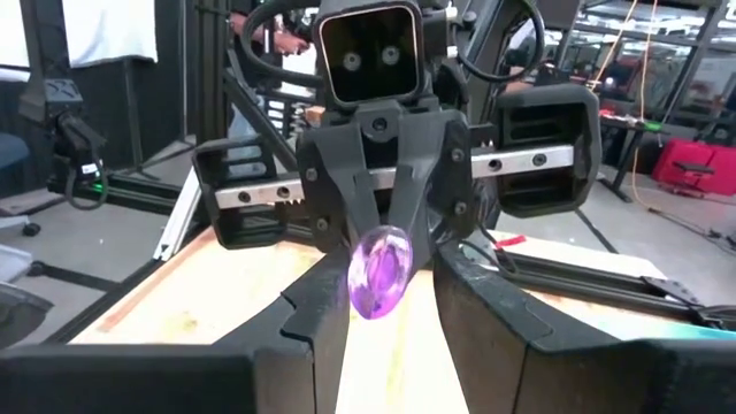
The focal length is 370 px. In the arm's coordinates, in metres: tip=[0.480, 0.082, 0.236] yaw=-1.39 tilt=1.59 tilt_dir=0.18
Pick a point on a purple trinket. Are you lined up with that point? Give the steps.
Purple trinket: pixel (380, 270)
Where the gripper would land if it went straight down: (401, 267)
Gap right in the image ≈ -0.008 m
Gap up in the image ≈ -0.011 m
Image right, in the arm's axes = (cos(yaw), sin(yaw)) = (cos(-1.39), sin(-1.39)) = (0.180, -0.984)
Image up, in the arm's axes = (-sin(yaw), cos(yaw)) = (0.984, 0.180)
Move = gap right × image right + gap up × image up = -0.008 × (0.180, -0.984) + (-0.011) × (0.984, 0.180) = (-0.012, 0.006) m
Goal = tip + move = (0.480, 0.082) + (-0.012, 0.006) = (0.468, 0.088) m
Distance to move = √((-0.012)² + 0.006²) = 0.013 m
Lined up (within 0.02 m)? 0.013 < 0.02, so yes
